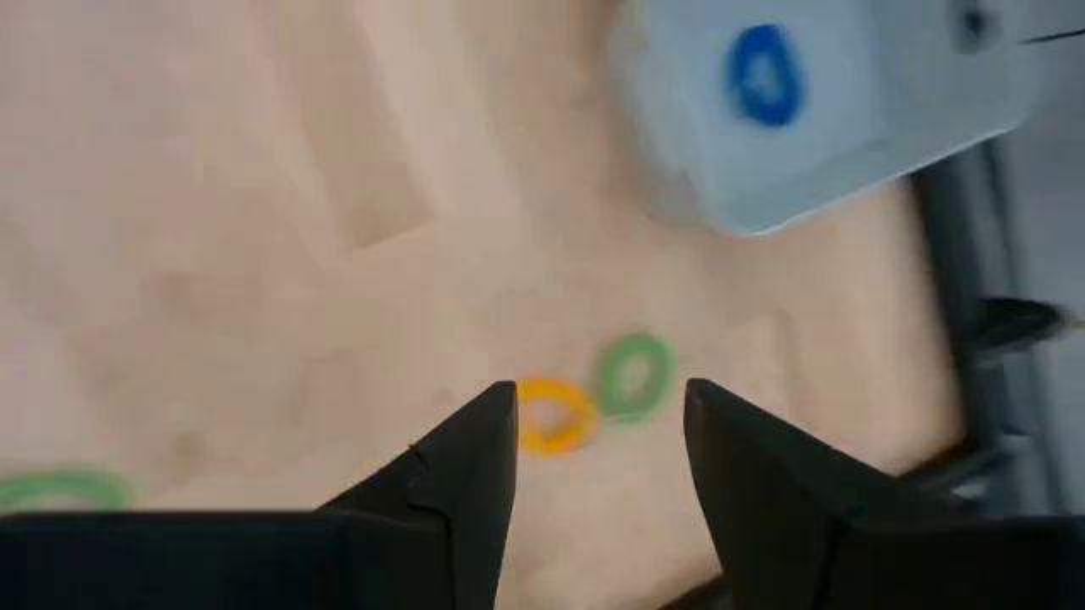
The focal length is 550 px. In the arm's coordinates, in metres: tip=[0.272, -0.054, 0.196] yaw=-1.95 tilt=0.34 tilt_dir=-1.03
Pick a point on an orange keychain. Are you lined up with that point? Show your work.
Orange keychain: at (555, 415)
Going straight down, the gripper lands at: (488, 309)
Gap right in the picture ≈ 0.039 m
Gap up in the picture ≈ -0.063 m
Picture right, in the arm's axes = (cos(yaw), sin(yaw)) = (cos(-1.95), sin(-1.95)) = (-0.370, -0.929)
Picture up, in the arm's axes = (-sin(yaw), cos(yaw)) = (0.929, -0.370)
Move = gap right × picture right + gap up × picture up = 0.039 × (-0.370, -0.929) + (-0.063) × (0.929, -0.370) = (-0.073, -0.013) m
Goal = tip + move = (0.272, -0.054) + (-0.073, -0.013) = (0.199, -0.067) m
Distance to move = √((-0.073)² + (-0.013)²) = 0.074 m
Lined up (within 0.02 m)? 0.074 ≥ 0.02, so no
